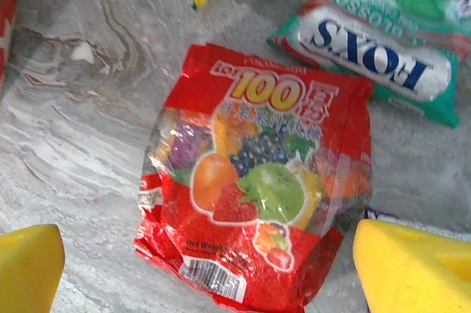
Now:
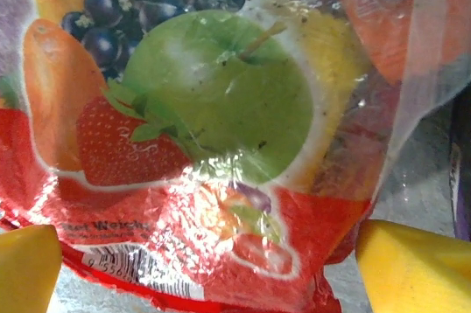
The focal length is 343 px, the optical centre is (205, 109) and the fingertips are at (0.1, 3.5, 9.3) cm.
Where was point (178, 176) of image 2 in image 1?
[251, 220]
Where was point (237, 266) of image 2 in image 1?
[267, 266]
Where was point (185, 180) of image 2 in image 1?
[253, 222]
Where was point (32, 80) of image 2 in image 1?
[200, 173]
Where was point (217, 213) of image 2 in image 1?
[263, 238]
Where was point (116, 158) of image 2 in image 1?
[230, 208]
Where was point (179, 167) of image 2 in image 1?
[252, 216]
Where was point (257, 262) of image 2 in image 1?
[276, 263]
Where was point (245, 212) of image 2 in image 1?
[276, 236]
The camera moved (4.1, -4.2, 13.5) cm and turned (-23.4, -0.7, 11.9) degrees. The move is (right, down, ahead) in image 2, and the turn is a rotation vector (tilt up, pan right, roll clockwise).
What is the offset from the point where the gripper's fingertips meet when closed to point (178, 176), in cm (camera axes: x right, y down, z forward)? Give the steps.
Match in image 1: (251, 220)
Lens distortion: small
Without the rotation = (251, 220) rotated by (23.4, 0.7, -11.9) degrees = (260, 65)
Parallax in y = 65 - 176 = -111 px
Pixels from centre = 65 - 109 = -44 px
Depth = (focal length × move down - pixels from centre × move ahead) / parallax = (343 × (-4.2) - (-44) × 13.5) / (-111) = (-1440.6 - (-594)) / (-111) = -846.6 / (-111) = 7.6 cm
Right of the camera = (x - centre x) × depth / focal length = (178 - 205) × 7.6 / 343 = -0.6 cm
Down from the camera = (y - centre y) × depth / focal length = (176 - 109) × 7.6 / 343 = 1.5 cm
From the fingertips = (right, down, depth) - fingertips = (-0.6, 1.5, 7.6) - (0.1, 3.5, 9.3) = (-0.7, -2.0, -1.7) cm
Between the fingers? no
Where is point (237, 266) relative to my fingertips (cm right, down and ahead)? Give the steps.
Match in image 1: (267, 266)
Lens distortion: small
Without the rotation = (267, 266) rotated by (23.4, 0.7, -11.9) degrees = (281, 102)
Parallax in y = 102 - 266 = -164 px
Pixels from centre = 102 - 109 = -7 px
Depth = (focal length × move down - pixels from centre × move ahead) / parallax = (343 × (-4.2) - (-7) × 13.5) / (-164) = (-1440.6 - (-94.5)) / (-164) = -1346.1 / (-164) = 8.2 cm
Right of the camera = (x - centre x) × depth / focal length = (237 - 205) × 8.2 / 343 = 0.8 cm
Down from the camera = (y - centre y) × depth / focal length = (266 - 109) × 8.2 / 343 = 3.8 cm
From the fingertips = (right, down, depth) - fingertips = (0.8, 3.8, 8.2) - (0.1, 3.5, 9.3) = (0.7, 0.3, -1.1) cm
Between the fingers? yes
